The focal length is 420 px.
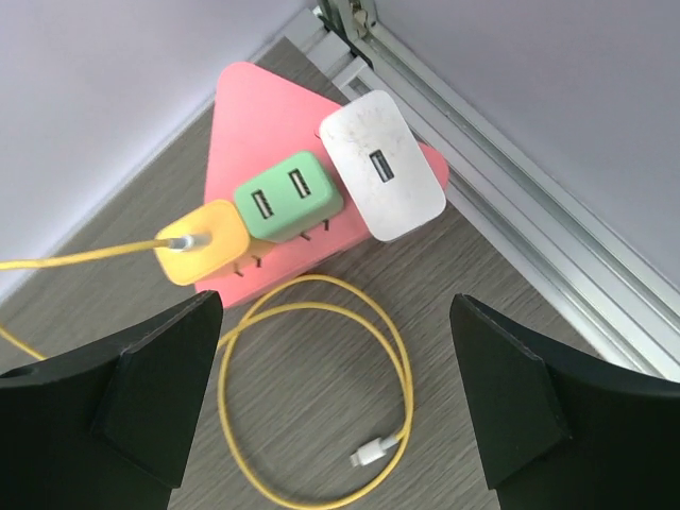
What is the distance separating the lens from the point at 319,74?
267 mm

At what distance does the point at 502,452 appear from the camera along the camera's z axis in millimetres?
103

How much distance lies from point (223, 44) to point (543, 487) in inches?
11.41

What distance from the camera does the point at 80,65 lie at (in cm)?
22.1

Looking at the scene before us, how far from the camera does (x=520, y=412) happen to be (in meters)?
0.092

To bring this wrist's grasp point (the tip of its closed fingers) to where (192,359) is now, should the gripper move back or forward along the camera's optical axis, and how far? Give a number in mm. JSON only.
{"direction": "back", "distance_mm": 27}

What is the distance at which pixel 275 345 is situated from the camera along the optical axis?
0.245 meters

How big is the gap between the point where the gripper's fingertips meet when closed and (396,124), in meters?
0.072

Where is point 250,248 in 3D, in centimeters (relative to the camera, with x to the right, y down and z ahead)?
(-4.0, -0.3, 18.2)

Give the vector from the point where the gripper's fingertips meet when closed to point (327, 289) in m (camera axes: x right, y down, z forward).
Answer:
(-0.005, 0.002, 0.094)

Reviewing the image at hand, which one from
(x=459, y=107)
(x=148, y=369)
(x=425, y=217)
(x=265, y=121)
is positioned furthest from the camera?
(x=459, y=107)

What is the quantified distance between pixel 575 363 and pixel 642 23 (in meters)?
0.111

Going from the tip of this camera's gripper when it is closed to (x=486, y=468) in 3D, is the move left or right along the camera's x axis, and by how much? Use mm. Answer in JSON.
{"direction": "right", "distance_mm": 43}

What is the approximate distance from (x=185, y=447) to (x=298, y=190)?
0.101m

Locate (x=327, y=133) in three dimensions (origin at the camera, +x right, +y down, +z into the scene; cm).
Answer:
(-0.5, -4.7, 16.1)

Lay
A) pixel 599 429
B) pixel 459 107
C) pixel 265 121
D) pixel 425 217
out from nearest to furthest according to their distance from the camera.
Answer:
pixel 599 429, pixel 425 217, pixel 265 121, pixel 459 107

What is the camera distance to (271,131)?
218 mm

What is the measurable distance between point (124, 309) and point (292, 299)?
11.7 cm

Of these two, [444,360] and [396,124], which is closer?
[396,124]

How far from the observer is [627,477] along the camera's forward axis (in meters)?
0.061

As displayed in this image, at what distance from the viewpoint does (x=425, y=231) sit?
9.28 inches

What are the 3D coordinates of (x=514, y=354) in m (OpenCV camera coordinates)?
(0.040, 0.023, 0.096)

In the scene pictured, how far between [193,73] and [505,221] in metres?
0.219

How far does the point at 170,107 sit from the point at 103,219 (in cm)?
9.0

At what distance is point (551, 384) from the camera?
79 mm

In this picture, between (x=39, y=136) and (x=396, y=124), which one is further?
(x=39, y=136)

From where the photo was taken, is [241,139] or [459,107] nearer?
[241,139]
